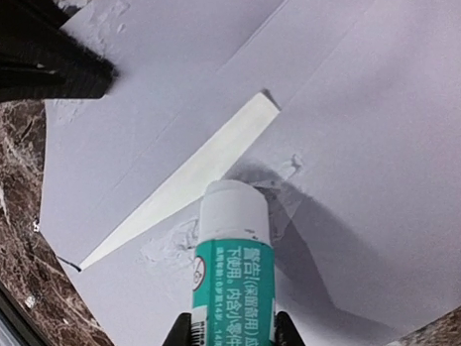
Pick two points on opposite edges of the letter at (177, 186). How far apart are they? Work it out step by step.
Actual size ~ 1.3 cm
Opposite edges: (168, 177), (192, 202)
Apparent size = sqrt((192 - 168)**2 + (202 - 177)**2) = 35 px
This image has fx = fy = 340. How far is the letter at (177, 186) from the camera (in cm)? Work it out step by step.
Distance from the camera = focal length * actual size / apparent size = 340 * 1.3 / 35 = 12.6 cm
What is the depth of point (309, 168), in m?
0.103
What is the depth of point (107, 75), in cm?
11.2
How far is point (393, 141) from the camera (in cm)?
9.1
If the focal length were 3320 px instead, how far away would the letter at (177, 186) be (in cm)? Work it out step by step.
Distance from the camera = focal length * actual size / apparent size = 3320 * 1.3 / 35 = 123.3 cm
